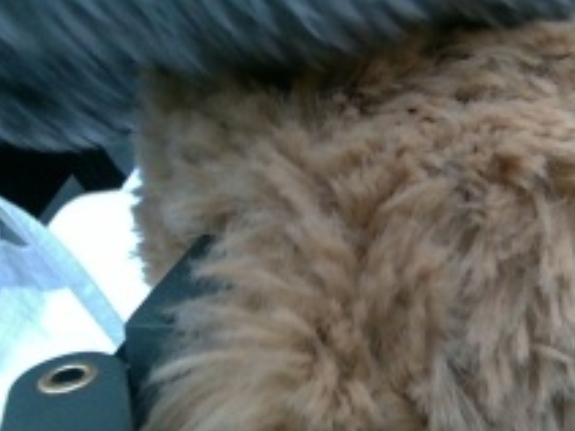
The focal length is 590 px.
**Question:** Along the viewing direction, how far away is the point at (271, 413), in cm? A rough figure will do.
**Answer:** about 7 centimeters

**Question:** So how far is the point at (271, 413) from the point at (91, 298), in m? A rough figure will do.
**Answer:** about 0.23 meters

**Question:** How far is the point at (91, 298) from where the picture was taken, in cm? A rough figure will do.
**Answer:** about 28 centimeters

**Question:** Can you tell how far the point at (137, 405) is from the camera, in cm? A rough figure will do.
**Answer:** about 7 centimeters

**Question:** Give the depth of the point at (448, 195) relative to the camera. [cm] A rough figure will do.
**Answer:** about 7 centimeters

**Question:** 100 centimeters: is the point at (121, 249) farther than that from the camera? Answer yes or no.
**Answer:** no

